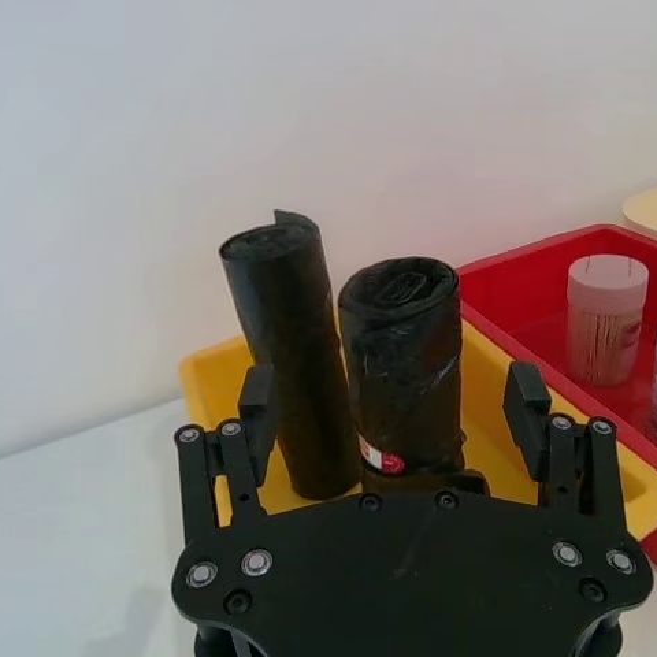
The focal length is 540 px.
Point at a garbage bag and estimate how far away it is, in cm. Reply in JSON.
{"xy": [401, 362], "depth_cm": 19.4}
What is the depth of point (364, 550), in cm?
10.2
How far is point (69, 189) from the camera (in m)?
0.358
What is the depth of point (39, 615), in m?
0.289
